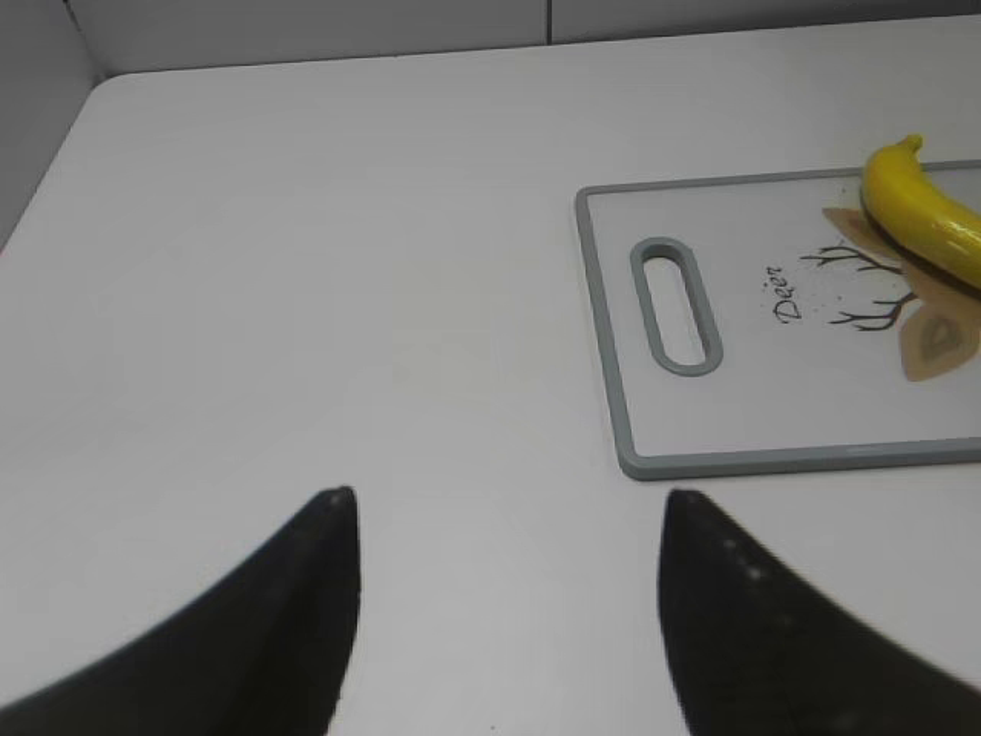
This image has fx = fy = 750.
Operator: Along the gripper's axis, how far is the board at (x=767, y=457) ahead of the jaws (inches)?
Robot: The board at (x=767, y=457): 9.2 in.
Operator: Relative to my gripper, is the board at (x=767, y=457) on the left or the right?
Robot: Looks like right.
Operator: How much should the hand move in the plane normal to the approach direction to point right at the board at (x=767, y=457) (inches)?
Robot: The gripper should go 5.2 in to the right and 4.4 in down.
